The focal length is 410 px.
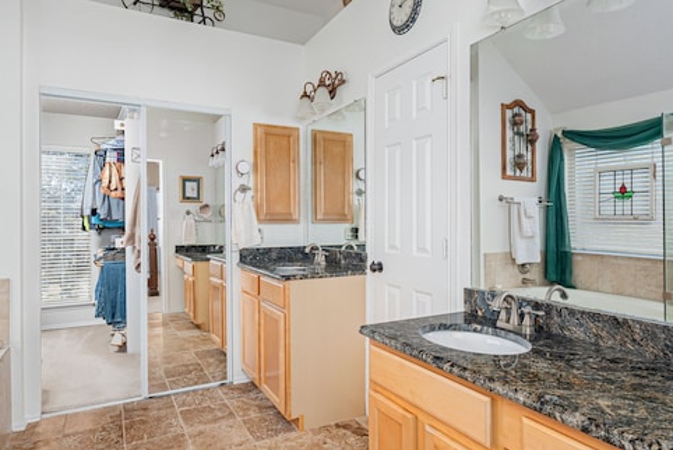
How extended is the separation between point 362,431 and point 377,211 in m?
1.31

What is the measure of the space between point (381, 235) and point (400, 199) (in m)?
0.27

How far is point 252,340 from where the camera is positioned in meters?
2.91

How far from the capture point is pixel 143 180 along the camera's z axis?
111 inches

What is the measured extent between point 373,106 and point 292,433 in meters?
2.01

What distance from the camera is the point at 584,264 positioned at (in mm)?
1498

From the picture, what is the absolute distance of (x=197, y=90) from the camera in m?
2.99

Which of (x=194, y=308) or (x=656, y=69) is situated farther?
(x=194, y=308)

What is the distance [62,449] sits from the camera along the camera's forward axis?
6.94 feet

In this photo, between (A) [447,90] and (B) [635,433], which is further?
(A) [447,90]

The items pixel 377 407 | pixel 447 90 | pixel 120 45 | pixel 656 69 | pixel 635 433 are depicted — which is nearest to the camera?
pixel 635 433

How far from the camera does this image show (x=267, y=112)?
3.27 m

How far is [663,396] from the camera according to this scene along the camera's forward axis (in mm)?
993

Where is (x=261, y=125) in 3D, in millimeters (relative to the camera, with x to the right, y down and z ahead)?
(-600, -791, 3227)

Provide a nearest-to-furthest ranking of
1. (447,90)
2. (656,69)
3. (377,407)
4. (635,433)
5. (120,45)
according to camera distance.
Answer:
1. (635,433)
2. (656,69)
3. (377,407)
4. (447,90)
5. (120,45)

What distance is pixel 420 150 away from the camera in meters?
2.17

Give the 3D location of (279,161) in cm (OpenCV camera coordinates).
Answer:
(-46, -51, 327)

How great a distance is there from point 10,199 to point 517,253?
2743 mm

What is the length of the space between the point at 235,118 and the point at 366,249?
1473mm

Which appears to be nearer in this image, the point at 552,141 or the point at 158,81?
the point at 552,141

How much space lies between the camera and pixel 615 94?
1.40 metres

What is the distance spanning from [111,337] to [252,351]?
1118 mm

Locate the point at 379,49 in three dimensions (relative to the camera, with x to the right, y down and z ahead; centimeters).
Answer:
(25, -105, 250)
